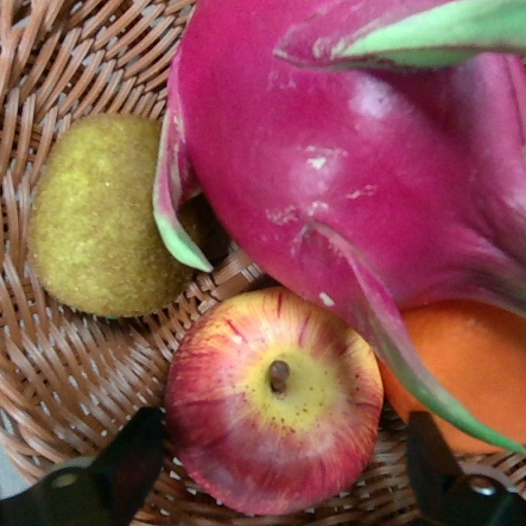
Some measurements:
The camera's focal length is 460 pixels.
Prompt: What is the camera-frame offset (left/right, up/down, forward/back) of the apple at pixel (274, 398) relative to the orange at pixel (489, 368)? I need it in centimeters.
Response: 6.5 left; 0.7 down; 0.6 back

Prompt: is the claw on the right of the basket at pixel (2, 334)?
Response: Yep.

